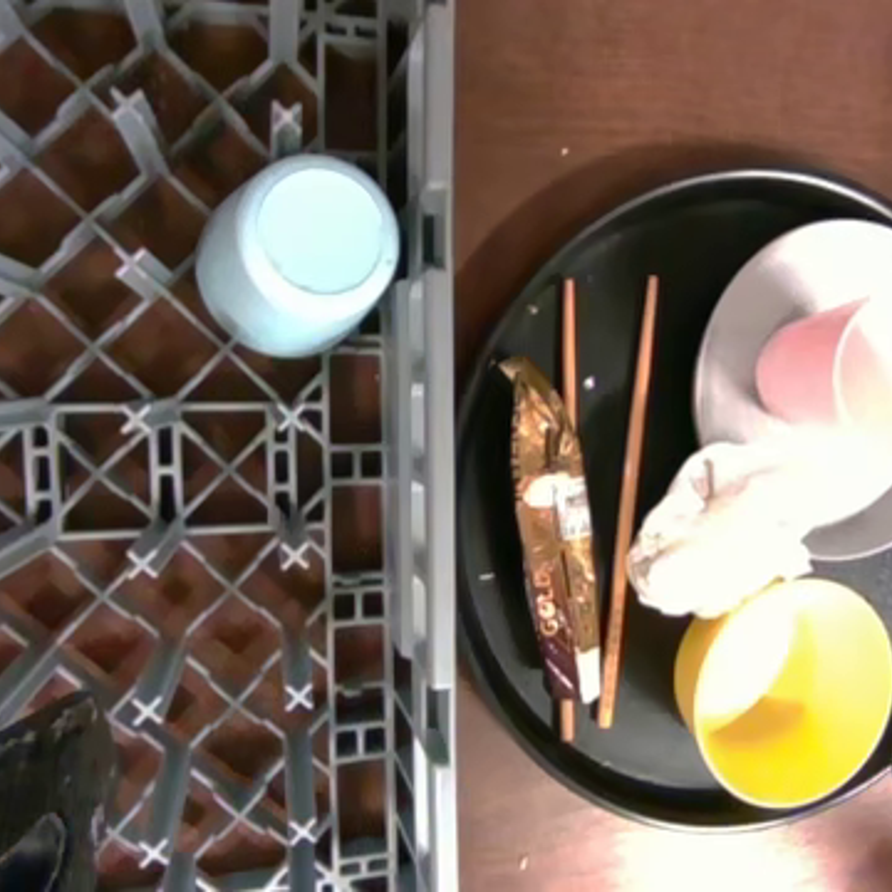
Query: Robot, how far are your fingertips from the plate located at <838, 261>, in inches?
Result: The fingertips are 16.2 in from the plate located at <838, 261>.
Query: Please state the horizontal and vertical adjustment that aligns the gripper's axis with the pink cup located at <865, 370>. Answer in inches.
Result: To line the gripper up with the pink cup located at <865, 370> in its own frame, it should move 6.3 in to the right and 2.3 in down.
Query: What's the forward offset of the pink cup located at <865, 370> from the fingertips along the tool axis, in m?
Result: 0.274 m.
